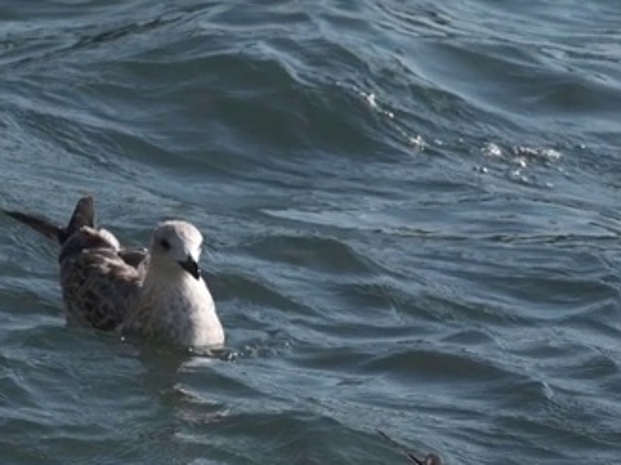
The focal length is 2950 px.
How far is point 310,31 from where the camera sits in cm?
2088

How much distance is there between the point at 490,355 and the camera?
49.1 feet

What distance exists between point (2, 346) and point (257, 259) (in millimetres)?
2112

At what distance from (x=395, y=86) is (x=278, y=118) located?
104 cm

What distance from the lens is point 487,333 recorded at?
15.3 meters

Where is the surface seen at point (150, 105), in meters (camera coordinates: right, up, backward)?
(-1.05, 0.84, -19.41)

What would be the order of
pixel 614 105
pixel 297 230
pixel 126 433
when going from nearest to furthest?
pixel 126 433 < pixel 297 230 < pixel 614 105

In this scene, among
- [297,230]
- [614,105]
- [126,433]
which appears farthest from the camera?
[614,105]

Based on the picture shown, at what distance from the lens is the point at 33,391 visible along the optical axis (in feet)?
46.4

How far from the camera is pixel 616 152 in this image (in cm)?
1900

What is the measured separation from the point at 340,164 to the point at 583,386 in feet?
14.0

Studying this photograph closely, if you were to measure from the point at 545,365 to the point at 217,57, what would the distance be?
5854mm

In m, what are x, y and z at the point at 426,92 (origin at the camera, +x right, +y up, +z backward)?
(0.78, 0.94, -19.80)

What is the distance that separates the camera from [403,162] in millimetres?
18492

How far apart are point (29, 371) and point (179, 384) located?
739 millimetres

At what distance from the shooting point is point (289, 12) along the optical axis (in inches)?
842

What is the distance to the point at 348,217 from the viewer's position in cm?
1721

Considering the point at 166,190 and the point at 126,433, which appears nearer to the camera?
the point at 126,433

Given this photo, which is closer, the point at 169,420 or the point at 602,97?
the point at 169,420

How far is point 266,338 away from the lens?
600 inches

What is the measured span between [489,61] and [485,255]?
4312 millimetres

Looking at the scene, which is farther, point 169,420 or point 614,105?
point 614,105

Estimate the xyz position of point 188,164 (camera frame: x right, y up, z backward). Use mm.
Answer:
(-755, 424, -18347)
